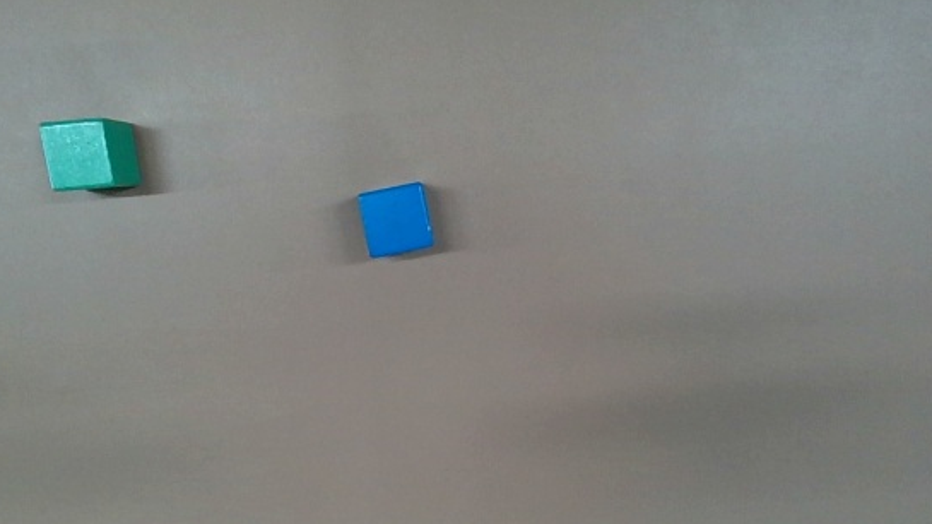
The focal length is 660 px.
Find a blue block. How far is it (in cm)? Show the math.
Location: (394, 211)
Edges: (389, 187), (402, 252)
Span in pixels = sqrt((402 - 389)**2 + (252 - 187)**2) = 66 px
Physical span ~ 4.9 cm
Distance from the camera = focal length * physical span / span in pixels = 660 * 4.9 / 66 = 49.0 cm
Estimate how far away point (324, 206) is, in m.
0.56
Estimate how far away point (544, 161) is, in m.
0.55
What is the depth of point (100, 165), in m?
0.50
